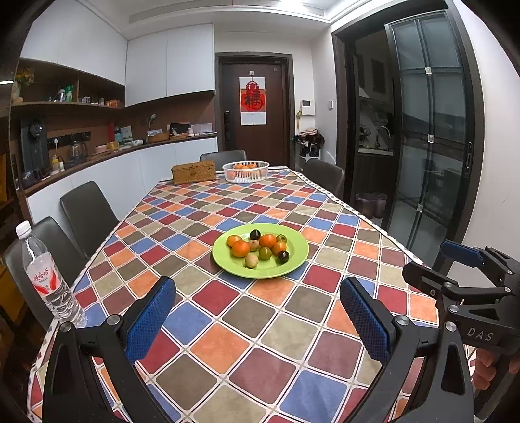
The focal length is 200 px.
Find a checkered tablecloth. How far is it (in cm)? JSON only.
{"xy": [247, 325], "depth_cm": 28.2}
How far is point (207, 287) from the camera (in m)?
0.363
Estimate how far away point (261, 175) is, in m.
1.046
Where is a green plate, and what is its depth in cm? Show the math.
Location: (297, 259)
Edges: (211, 252), (308, 249)
Size in the image = √((308 − 211)² + (252 − 249)²) = 97 px
Actual size ≈ 21.7 cm
Distance = focal length × actual size / size in the image = 200 × 21.7 / 97 = 44.7 cm
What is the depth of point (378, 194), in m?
2.213
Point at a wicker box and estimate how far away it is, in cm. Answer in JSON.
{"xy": [194, 172], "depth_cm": 106.1}
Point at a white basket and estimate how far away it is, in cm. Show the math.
Location: (246, 171)
Edges: (223, 172), (267, 172)
Size in the image = 267 − 223 = 44 px
Actual size ≈ 23.5 cm
Distance = focal length × actual size / size in the image = 200 × 23.5 / 44 = 106.8 cm
